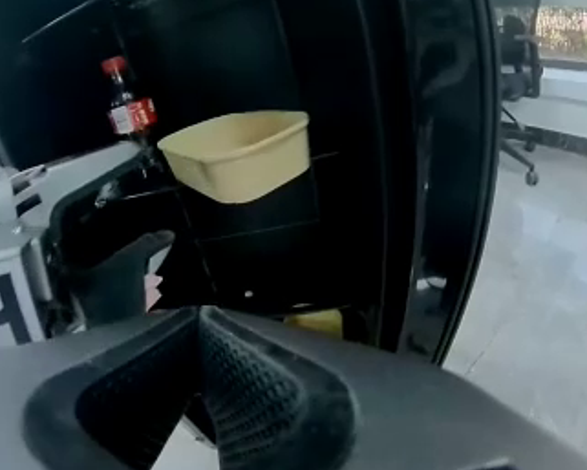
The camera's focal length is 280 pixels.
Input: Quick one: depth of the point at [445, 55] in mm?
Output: About 111 mm
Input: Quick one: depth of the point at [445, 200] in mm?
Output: About 158 mm
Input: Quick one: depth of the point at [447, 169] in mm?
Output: About 146 mm
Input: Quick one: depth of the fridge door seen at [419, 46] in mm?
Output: About 111 mm
